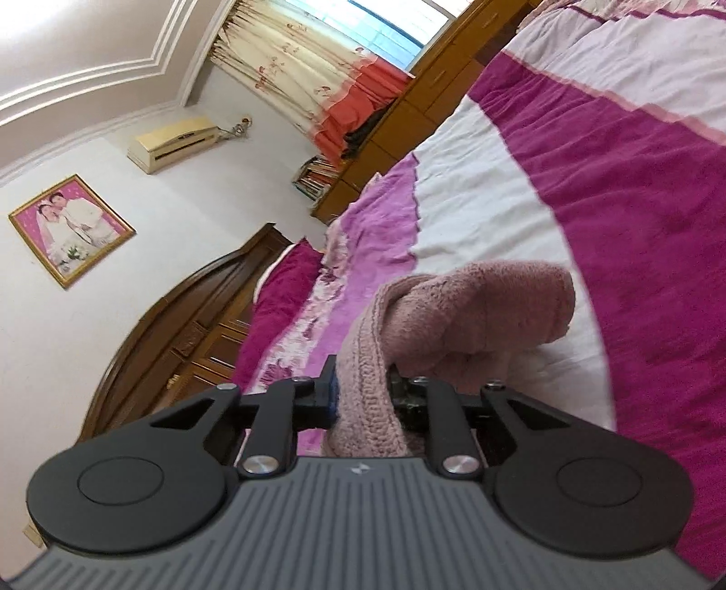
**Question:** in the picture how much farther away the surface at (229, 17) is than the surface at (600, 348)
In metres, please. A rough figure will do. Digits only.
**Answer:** 1.95

